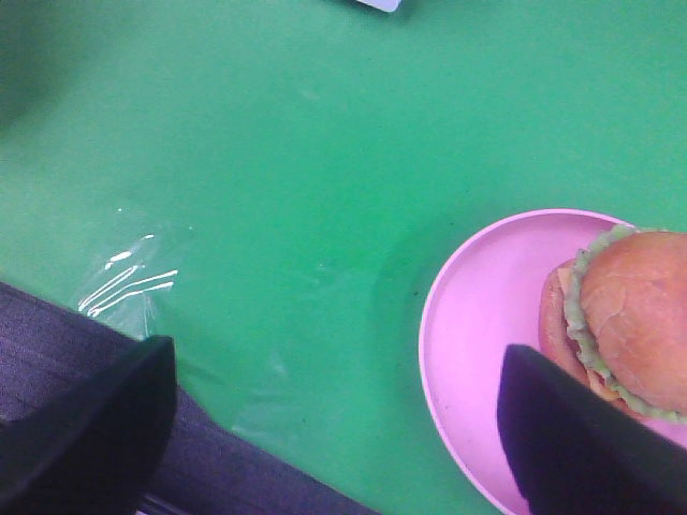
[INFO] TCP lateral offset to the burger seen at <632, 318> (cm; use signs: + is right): 15.0
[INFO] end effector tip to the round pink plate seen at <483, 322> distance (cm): 26.1
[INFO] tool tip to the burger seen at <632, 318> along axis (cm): 14.0
